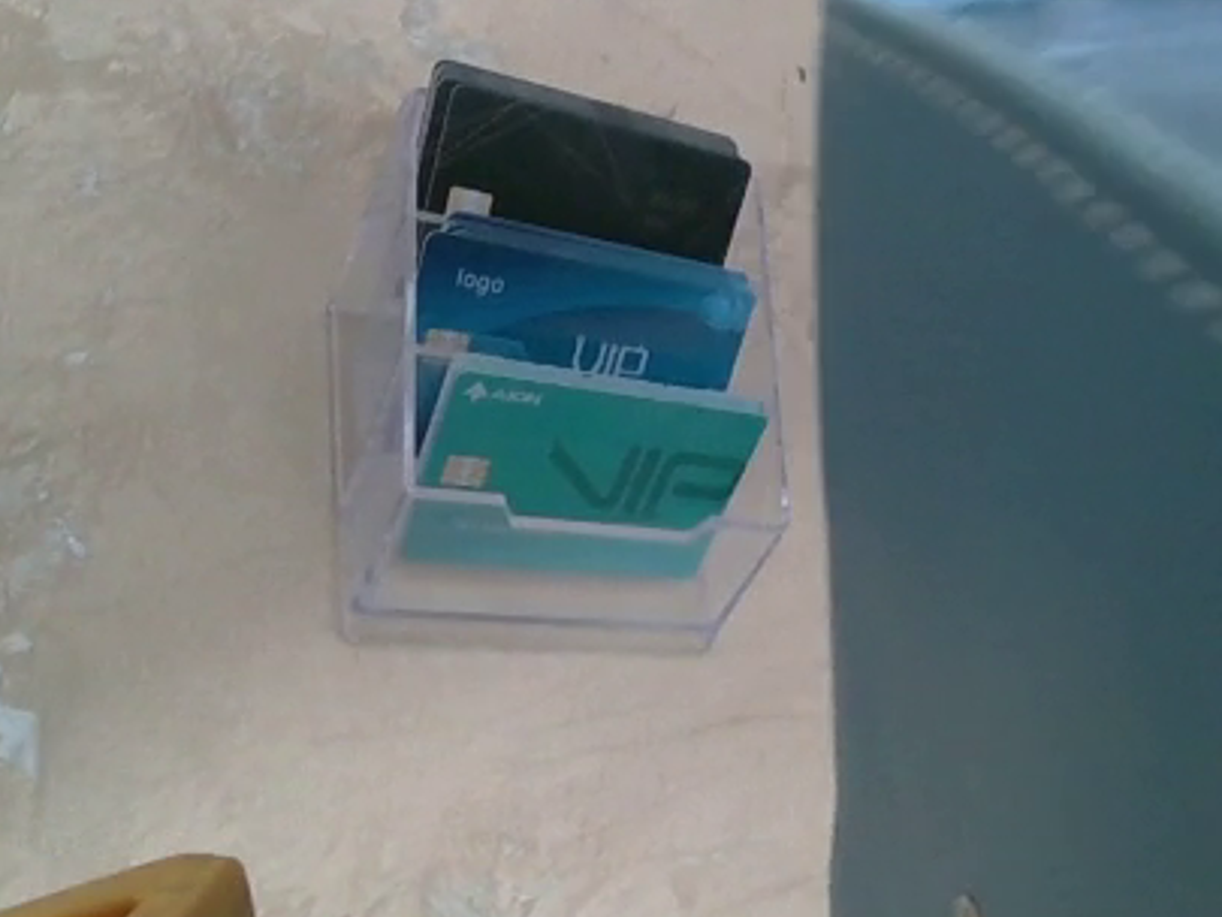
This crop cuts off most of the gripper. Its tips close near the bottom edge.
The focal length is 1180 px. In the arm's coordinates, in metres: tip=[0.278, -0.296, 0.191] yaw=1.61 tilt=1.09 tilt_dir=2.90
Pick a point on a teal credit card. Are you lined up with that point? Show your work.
Teal credit card: pixel (583, 484)
Going straight down, the gripper lands at: (598, 895)
Offset right in the image ≈ 0.069 m
Offset up in the image ≈ 0.130 m
Image right, in the arm's axes = (cos(yaw), sin(yaw)) = (cos(1.61), sin(1.61)) = (-0.039, 0.999)
Image up, in the arm's axes = (-sin(yaw), cos(yaw)) = (-0.999, -0.039)
Move = offset right · image right + offset up · image up = 0.069 · (-0.039, 0.999) + 0.130 · (-0.999, -0.039) = (-0.133, 0.064) m
New position = tip + move = (0.278, -0.296) + (-0.133, 0.064) = (0.145, -0.232) m
Distance to move = √((-0.133)² + 0.064²) = 0.148 m
Lined up (within 0.02 m)? 0.148 ≥ 0.02, so no
